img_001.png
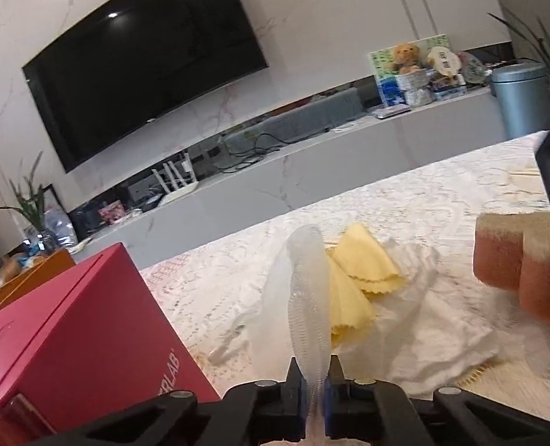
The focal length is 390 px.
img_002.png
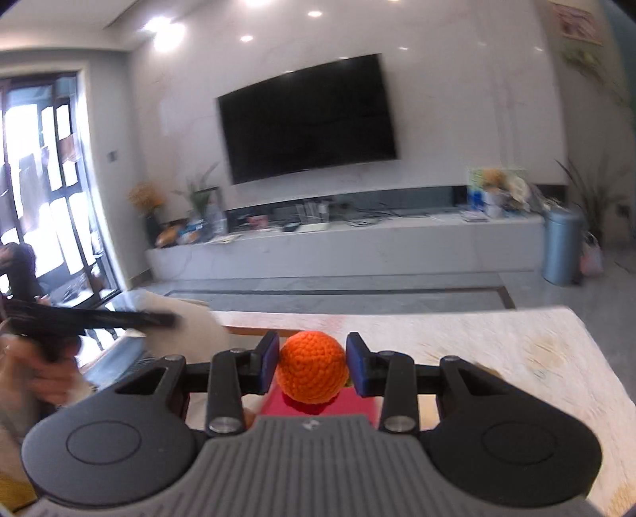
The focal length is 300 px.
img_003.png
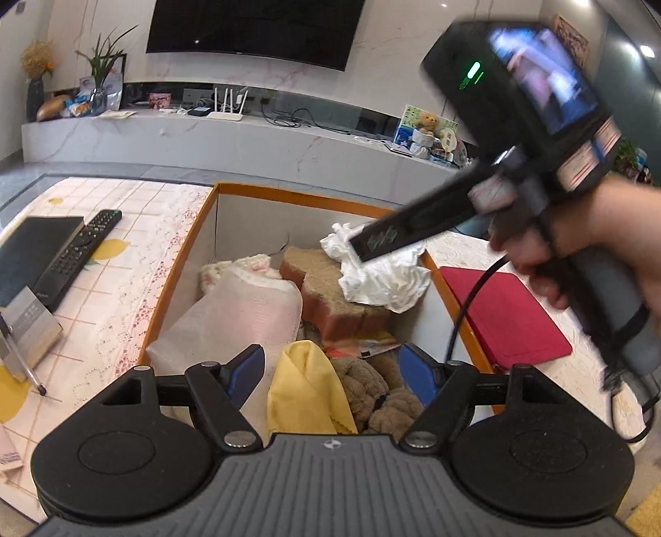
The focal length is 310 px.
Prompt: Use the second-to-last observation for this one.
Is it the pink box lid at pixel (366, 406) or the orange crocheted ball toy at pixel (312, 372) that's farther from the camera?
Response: Farther: the pink box lid

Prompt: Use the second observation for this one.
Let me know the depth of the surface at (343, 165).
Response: Roughly 1.76 meters.

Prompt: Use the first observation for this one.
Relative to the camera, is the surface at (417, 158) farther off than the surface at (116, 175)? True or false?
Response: False.

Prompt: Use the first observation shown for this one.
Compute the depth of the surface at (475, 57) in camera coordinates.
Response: 1.56 meters, roughly.

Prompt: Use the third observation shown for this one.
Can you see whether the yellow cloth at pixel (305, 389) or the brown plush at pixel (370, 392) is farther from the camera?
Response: The farther one is the brown plush.

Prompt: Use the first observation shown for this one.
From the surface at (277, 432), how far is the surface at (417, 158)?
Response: approx 1.61 meters

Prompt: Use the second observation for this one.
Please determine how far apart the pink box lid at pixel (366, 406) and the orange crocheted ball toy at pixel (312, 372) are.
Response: approx 0.19 meters

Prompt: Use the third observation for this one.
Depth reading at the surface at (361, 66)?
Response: That's 1.49 meters.

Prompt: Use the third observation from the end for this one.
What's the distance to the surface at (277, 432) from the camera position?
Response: 0.09 meters from the camera.

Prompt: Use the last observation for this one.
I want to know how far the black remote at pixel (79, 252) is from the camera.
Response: Maybe 0.30 meters.

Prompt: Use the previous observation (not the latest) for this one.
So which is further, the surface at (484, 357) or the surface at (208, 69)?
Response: the surface at (208, 69)

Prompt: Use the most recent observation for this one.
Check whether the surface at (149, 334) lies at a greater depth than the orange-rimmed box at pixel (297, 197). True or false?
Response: False.

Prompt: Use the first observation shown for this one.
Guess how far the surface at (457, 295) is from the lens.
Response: The depth is 0.22 meters.

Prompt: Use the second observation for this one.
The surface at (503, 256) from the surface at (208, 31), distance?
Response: I'd say 2.66 meters.

